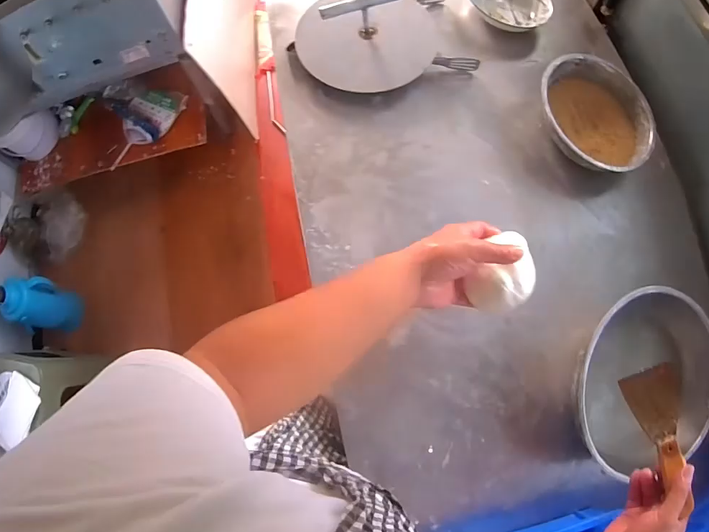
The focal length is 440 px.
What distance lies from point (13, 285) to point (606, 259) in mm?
1587

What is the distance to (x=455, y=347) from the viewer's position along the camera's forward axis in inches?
24.06

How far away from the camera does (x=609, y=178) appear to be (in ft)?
2.200

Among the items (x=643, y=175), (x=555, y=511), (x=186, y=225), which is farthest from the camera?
(x=186, y=225)

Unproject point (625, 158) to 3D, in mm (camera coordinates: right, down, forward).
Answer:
(477, -180, 654)

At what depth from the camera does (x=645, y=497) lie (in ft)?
1.251

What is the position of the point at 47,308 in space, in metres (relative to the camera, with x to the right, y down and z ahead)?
(-1.068, 0.163, 1.274)

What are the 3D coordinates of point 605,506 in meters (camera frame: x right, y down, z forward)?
(0.410, 0.395, 0.558)

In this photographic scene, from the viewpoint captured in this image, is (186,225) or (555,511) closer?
(555,511)

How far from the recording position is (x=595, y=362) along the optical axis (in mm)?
552

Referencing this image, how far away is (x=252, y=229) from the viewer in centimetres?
147.7

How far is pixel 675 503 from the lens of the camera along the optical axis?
1.045ft

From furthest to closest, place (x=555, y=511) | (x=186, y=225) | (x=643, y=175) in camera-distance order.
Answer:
(x=186, y=225), (x=643, y=175), (x=555, y=511)

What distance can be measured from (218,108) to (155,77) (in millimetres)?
267

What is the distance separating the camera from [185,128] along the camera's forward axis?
52.79 inches

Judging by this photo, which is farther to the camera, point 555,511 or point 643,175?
point 643,175

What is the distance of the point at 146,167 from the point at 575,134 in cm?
147.2

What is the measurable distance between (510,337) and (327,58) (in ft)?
1.753

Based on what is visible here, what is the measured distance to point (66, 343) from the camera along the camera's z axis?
146.5 centimetres

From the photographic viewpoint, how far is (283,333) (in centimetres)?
38.0

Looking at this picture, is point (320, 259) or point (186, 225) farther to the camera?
point (186, 225)

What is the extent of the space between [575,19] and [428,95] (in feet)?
1.311

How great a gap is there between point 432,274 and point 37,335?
1.657 m
